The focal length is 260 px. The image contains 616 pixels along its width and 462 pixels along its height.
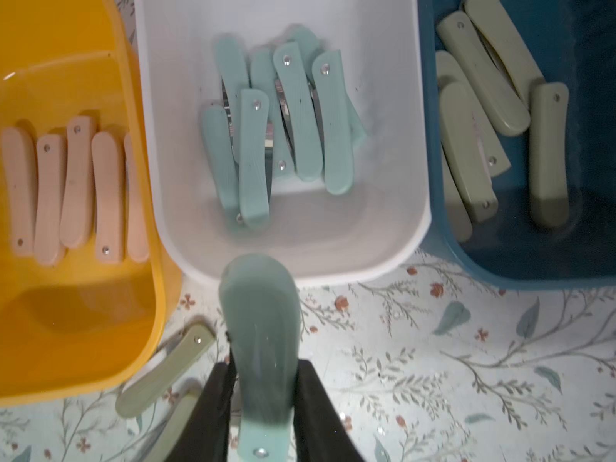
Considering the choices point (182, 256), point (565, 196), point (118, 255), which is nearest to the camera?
point (182, 256)

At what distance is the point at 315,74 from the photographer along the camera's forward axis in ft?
0.658

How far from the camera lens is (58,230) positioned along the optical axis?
18.0 cm

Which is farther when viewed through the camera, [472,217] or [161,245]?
[472,217]

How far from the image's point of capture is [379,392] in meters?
0.220

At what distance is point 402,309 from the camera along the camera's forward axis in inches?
8.69

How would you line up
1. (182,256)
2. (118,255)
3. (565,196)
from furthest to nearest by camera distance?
1. (565,196)
2. (118,255)
3. (182,256)

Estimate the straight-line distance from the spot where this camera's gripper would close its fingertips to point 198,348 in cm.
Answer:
13.7

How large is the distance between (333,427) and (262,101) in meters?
0.189

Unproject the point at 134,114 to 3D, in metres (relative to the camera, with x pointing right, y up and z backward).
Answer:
(-0.104, 0.066, -0.141)

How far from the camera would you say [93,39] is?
7.03 inches

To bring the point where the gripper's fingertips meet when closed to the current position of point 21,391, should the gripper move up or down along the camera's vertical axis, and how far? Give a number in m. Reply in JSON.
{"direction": "down", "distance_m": 0.046}

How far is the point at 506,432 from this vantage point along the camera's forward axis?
9.03 inches

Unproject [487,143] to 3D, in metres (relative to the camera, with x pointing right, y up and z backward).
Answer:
(0.128, 0.060, -0.211)

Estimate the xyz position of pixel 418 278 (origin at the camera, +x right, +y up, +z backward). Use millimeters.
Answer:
(85, -35, -221)

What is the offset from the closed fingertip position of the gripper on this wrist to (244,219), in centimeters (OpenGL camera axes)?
(-3.7, 5.9, -10.3)

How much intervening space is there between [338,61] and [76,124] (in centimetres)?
21.5

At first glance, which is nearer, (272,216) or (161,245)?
(161,245)

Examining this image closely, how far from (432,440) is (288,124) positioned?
258mm

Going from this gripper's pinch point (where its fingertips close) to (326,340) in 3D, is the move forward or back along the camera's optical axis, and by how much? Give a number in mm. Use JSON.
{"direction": "forward", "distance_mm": 120}

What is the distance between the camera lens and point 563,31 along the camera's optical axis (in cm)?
22.5

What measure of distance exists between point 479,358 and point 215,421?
231mm

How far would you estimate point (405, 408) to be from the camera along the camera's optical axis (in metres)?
0.222

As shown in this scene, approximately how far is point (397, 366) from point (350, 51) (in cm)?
23.6

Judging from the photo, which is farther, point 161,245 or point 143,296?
point 143,296

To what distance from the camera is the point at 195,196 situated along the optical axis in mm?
192

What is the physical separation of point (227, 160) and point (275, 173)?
3.8cm
